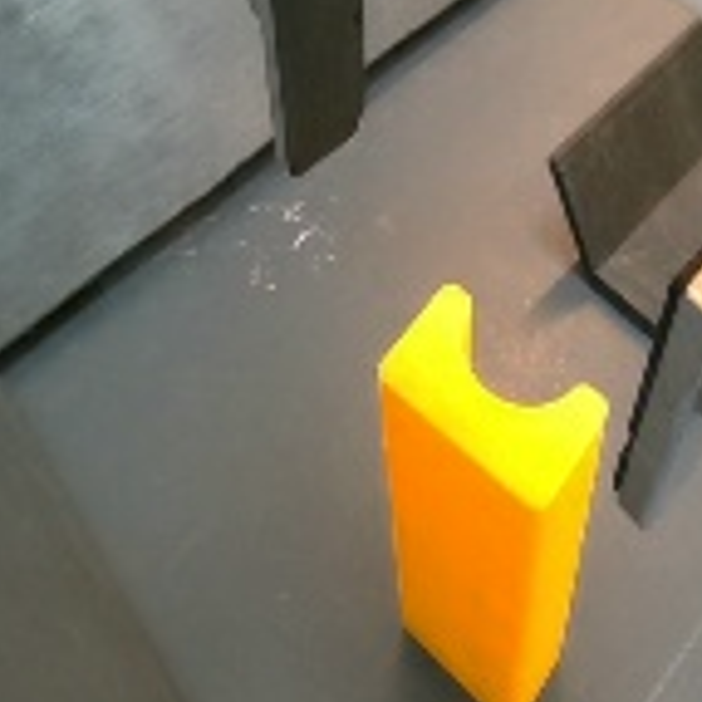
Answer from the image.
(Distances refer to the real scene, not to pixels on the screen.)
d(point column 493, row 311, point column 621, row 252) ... 2 inches
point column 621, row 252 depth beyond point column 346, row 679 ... 3 inches
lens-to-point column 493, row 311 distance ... 13 inches
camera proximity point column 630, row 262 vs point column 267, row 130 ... Point column 630, row 262
